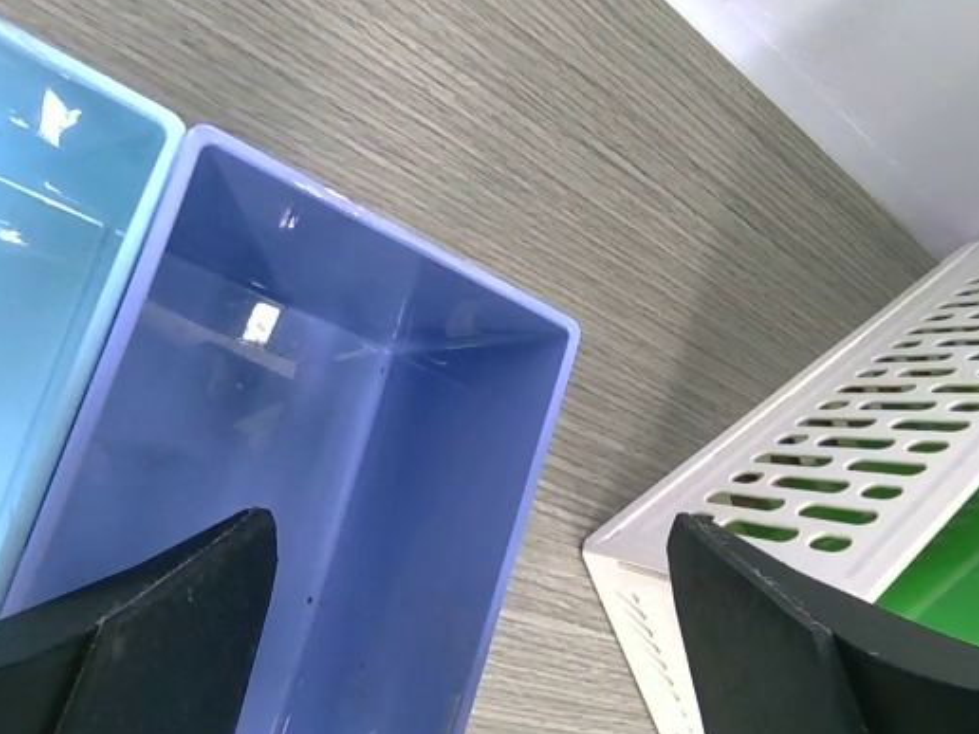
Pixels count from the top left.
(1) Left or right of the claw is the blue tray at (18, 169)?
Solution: left
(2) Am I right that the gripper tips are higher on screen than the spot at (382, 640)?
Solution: yes
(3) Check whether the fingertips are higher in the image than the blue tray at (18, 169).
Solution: no
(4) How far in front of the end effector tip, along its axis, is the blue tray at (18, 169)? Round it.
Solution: 2 inches
